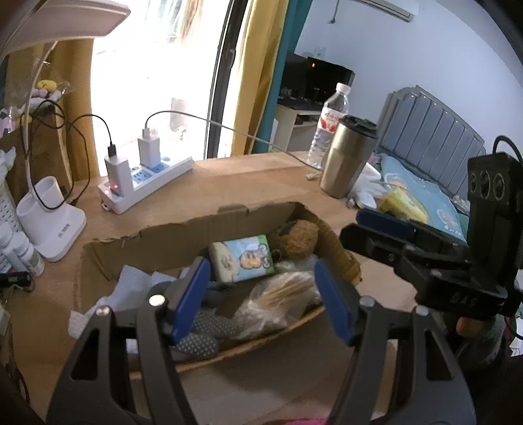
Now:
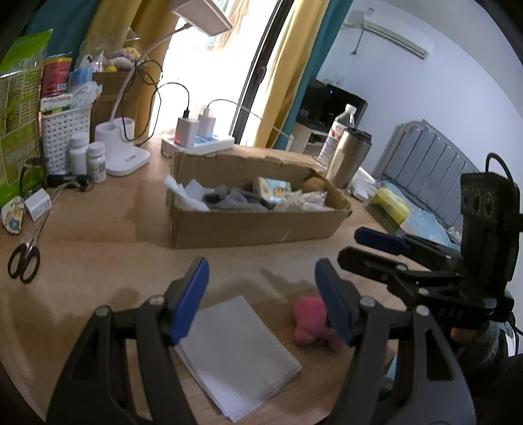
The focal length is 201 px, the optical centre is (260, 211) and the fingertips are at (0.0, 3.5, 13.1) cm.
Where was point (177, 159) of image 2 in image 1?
[93, 249]
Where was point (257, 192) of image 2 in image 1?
[216, 272]
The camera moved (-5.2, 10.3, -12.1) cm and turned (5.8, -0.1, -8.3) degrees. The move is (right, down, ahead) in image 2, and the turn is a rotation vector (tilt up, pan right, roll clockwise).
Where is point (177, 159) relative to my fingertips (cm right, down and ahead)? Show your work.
In image 1: (93, 249)
Lens distortion: too large to triangulate
Depth ≈ 25.8 cm
Right of the camera ≈ -11.5 cm
Down from the camera ≈ -7.3 cm
Offset = (right, down, depth) - fingertips = (-11.5, -7.3, 25.8) - (0.0, 3.5, 13.1) = (-11.5, -10.8, 12.7) cm
Is that point where the fingertips would close? no
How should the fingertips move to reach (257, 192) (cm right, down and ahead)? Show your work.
In image 1: (216, 272)
Lens distortion: small
With the camera's turn undone = (216, 272) rotated by (-5.8, 0.1, 8.3) degrees = (205, 288)
Disparity in y = 288 - 192 = 96 px
Pixels from centre = 288 - 211 = 77 px
Depth = (focal length × move down - pixels from centre × move ahead) / disparity = (201 × 10.3 - 77 × (-12.1)) / 96 = (2070.3 - (-931.7)) / 96 = 3002 / 96 = 31.3 cm
Right of the camera = (x - centre x) × depth / focal length = (257 - 260) × 31.3 / 201 = -0.5 cm
Down from the camera = (y - centre y) × depth / focal length = (192 - 211) × 31.3 / 201 = -3.0 cm
Offset = (right, down, depth) - fingertips = (-0.5, -3.0, 31.3) - (0.0, 3.5, 13.1) = (-0.5, -6.5, 18.2) cm
Is that point where the fingertips would close? no
